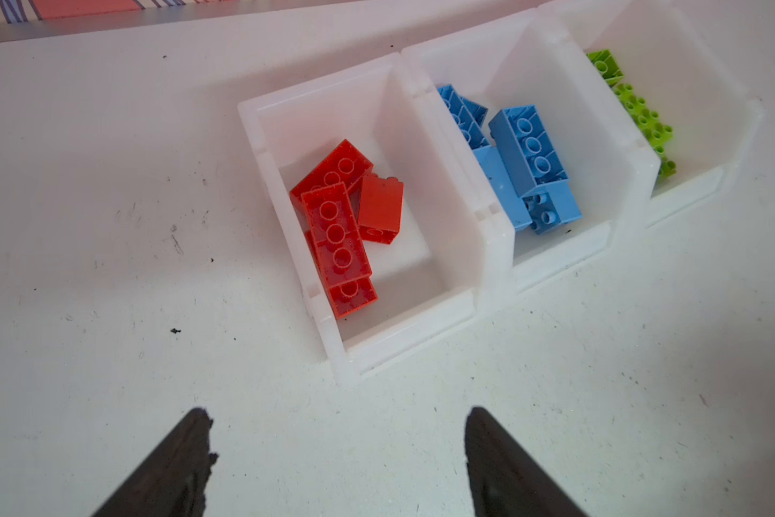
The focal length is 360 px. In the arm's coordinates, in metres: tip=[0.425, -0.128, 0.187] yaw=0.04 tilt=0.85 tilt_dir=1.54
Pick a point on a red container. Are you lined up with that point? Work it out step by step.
Red container: pixel (381, 356)
Going straight down, the gripper lands at: (313, 399)
Gap right in the image ≈ 0.043 m
Gap up in the image ≈ 0.025 m
Image right, in the arm's axes = (cos(yaw), sin(yaw)) = (cos(0.04), sin(0.04)) = (0.999, 0.040)
Image up, in the arm's axes = (-sin(yaw), cos(yaw)) = (-0.040, 0.999)
Move = gap right × image right + gap up × image up = 0.043 × (0.999, 0.040) + 0.025 × (-0.040, 0.999) = (0.042, 0.027) m
New position = tip + move = (0.425, -0.128) + (0.042, 0.027) = (0.467, -0.101) m
Length of the move = √(0.042² + 0.027²) = 0.050 m
Lined up (within 0.02 m)? 0.050 ≥ 0.02, so no
